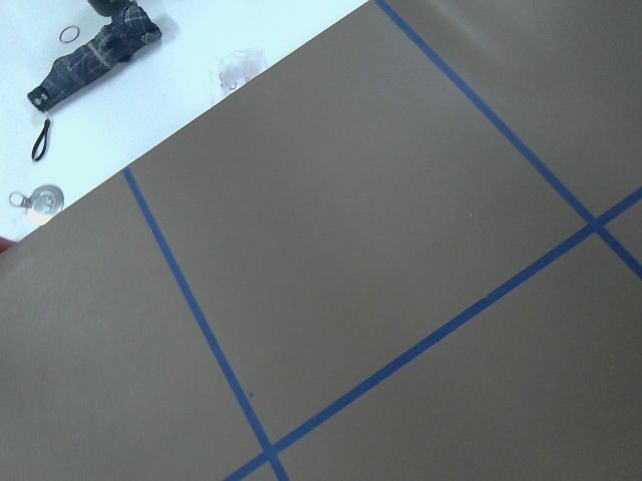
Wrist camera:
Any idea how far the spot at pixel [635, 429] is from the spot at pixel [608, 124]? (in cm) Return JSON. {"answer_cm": 31.4}
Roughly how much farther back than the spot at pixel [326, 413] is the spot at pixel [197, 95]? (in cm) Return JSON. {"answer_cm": 29.2}
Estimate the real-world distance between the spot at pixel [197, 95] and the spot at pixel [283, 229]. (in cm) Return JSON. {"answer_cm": 35.1}
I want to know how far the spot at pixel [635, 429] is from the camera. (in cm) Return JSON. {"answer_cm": 41.3}
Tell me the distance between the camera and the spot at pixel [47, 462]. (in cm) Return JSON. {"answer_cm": 50.2}
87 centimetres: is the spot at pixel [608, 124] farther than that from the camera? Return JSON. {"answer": false}
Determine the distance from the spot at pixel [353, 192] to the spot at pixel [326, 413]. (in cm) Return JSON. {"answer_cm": 24.2}
